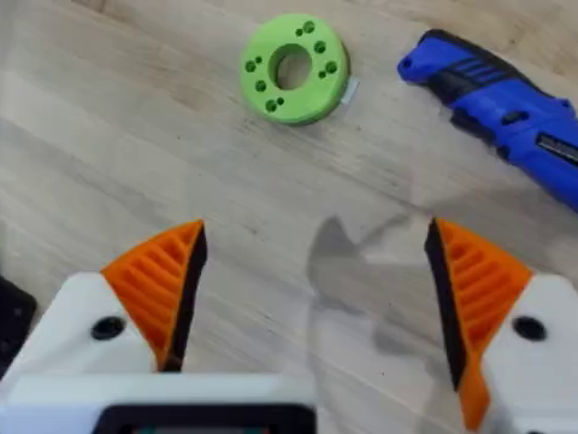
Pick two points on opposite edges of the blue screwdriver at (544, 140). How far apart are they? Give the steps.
True size ≈ 5.4 cm
Edges: (523, 170), (570, 105)
Size in the image = sqrt((570 - 523)^2 + (170 - 105)^2) = 80 px
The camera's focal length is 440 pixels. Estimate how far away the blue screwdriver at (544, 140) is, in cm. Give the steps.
Distance from the camera = focal length * true size / size in the image = 440 * 5.4 / 80 = 29.7 cm
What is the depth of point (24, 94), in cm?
45.0
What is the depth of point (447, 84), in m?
0.313
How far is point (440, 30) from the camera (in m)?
0.320
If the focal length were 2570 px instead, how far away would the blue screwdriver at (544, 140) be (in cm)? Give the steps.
Distance from the camera = focal length * true size / size in the image = 2570 * 5.4 / 80 = 173.5 cm
